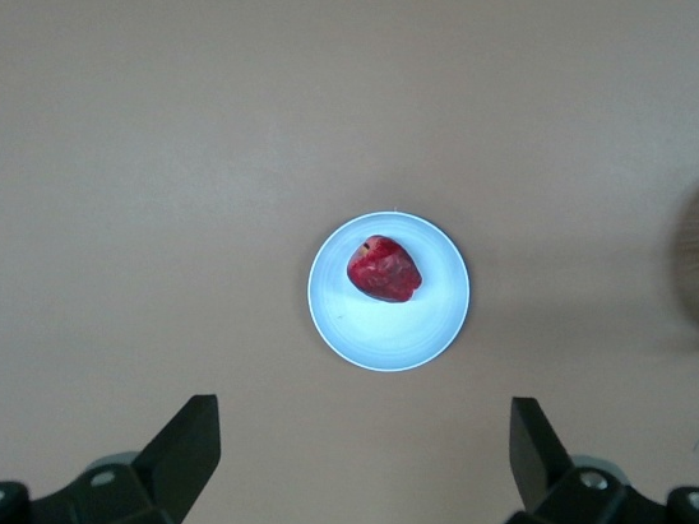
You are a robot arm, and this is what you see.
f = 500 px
Please report the distance between the fingertips and the apple @ (382, 269). (in inches)
I'd put it at 15.9 inches.
